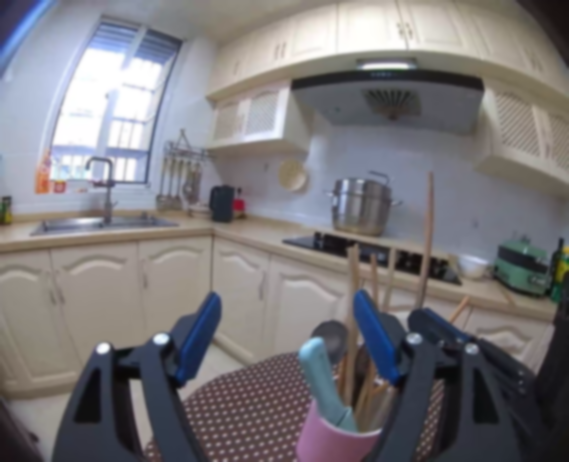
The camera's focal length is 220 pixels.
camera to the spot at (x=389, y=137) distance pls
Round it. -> 4 ft
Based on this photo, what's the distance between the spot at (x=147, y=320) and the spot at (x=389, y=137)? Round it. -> 5 ft
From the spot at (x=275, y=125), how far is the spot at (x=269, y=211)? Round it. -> 2 ft
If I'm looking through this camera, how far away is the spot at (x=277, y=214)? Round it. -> 5 ft
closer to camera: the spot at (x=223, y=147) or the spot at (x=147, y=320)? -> the spot at (x=147, y=320)
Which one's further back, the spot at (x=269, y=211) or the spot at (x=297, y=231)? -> the spot at (x=269, y=211)
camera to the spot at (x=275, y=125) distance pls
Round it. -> 4 ft
